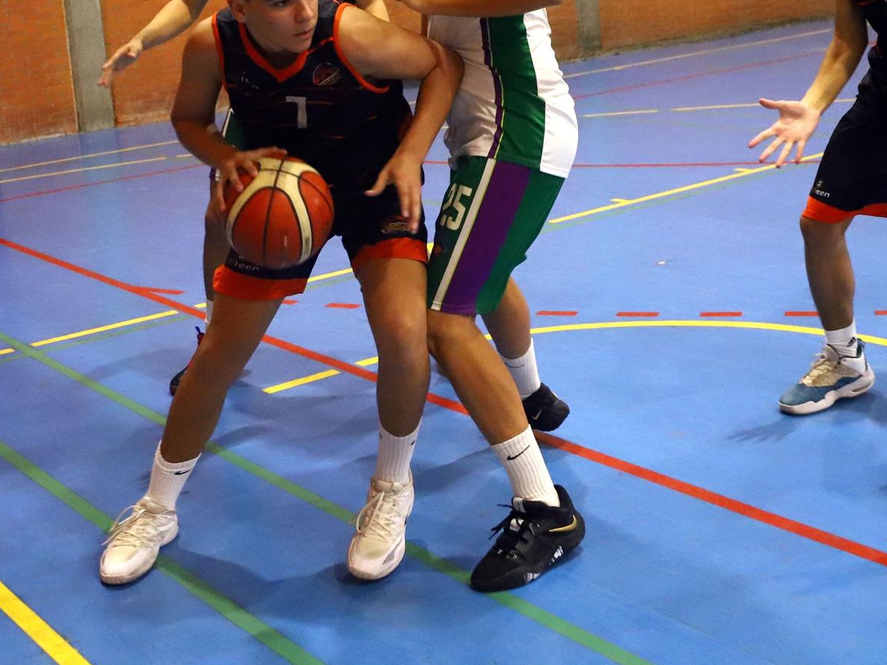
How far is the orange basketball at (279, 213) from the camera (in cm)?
339.5
